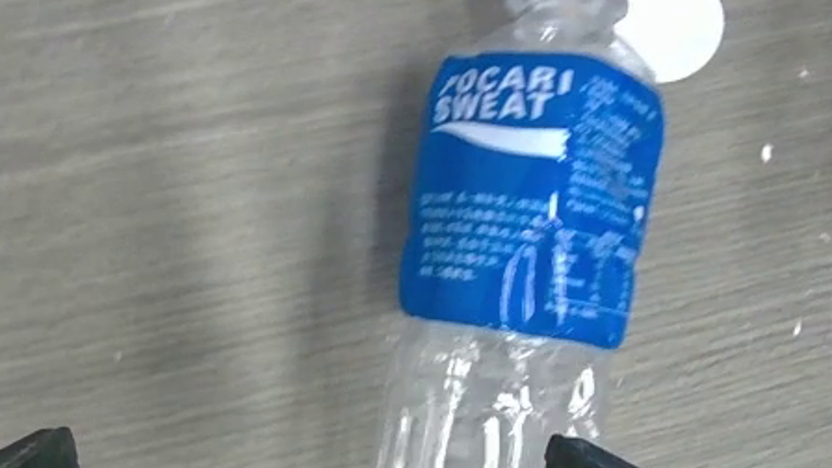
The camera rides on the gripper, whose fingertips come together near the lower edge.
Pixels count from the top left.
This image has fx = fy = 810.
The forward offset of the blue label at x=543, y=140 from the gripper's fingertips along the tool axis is 0.077 m.
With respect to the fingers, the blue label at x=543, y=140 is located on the right.
